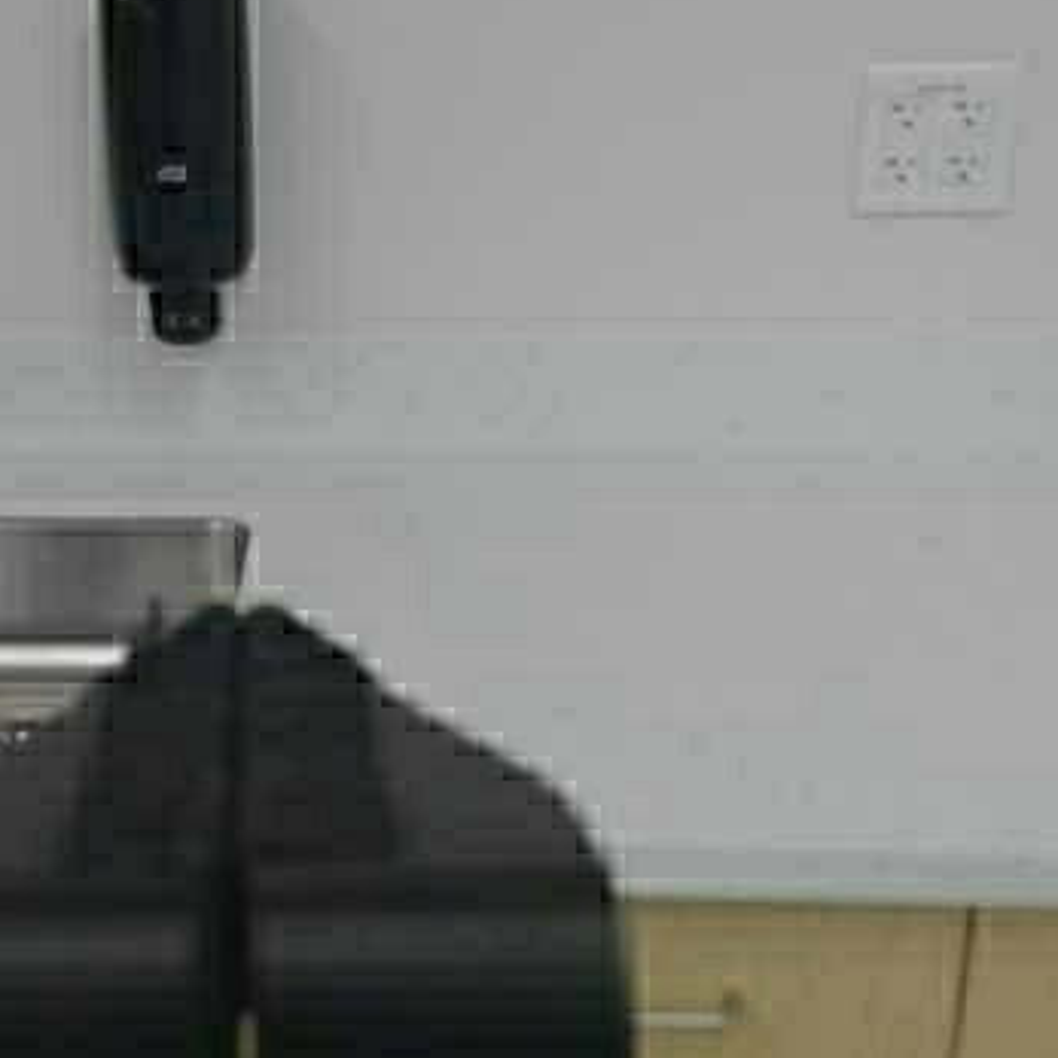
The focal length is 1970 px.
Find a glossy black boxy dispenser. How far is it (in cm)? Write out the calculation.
Position in the image: (169, 4)
Edges: (110, 148), (250, 144)
Apparent size = √((250 - 110)² + (148 - 144)²) = 140 px
True size ≈ 9.4 cm
Distance = focal length · true size / apparent size = 1970 · 9.4 / 140 = 132.3 cm
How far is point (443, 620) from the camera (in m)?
1.217
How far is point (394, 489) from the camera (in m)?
1.419
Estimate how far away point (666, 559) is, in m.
1.295
